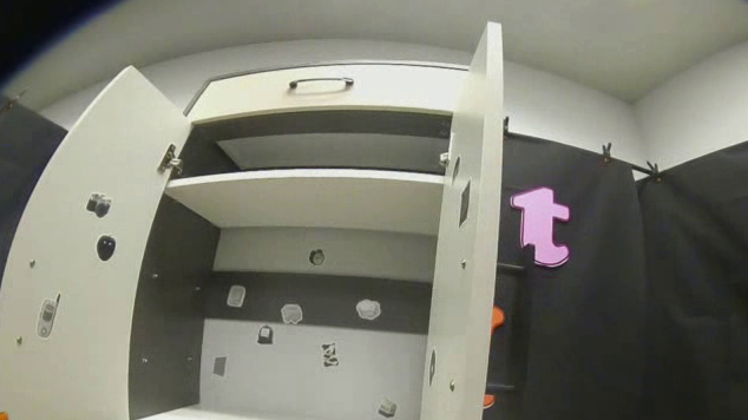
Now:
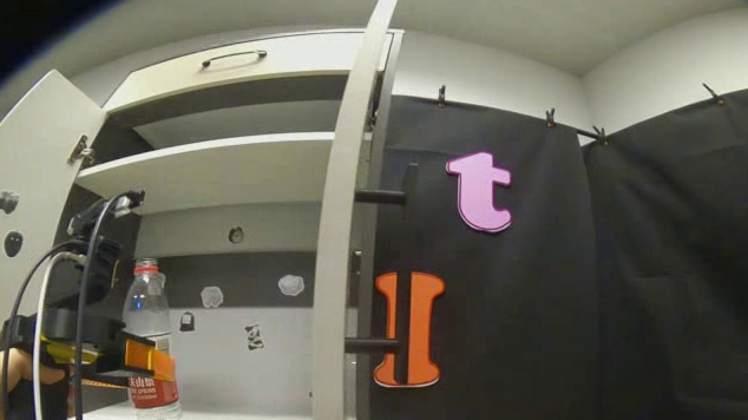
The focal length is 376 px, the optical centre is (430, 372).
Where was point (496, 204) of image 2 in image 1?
[555, 240]
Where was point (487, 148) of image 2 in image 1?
[548, 183]
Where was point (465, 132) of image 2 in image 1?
[527, 166]
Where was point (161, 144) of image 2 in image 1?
[247, 162]
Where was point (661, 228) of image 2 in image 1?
[707, 268]
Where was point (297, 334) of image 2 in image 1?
[372, 355]
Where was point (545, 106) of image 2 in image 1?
[601, 140]
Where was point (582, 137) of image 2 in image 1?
[636, 172]
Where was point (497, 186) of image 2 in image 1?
[556, 222]
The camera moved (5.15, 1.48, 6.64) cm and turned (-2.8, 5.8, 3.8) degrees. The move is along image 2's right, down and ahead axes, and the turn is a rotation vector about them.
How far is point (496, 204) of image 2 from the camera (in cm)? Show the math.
In image 1: (555, 240)
Lens distortion: too large to triangulate
Depth by eye: about 91.9 cm
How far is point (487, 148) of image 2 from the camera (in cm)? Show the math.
In image 1: (548, 183)
Lens distortion: too large to triangulate
Depth by eye: about 90.5 cm
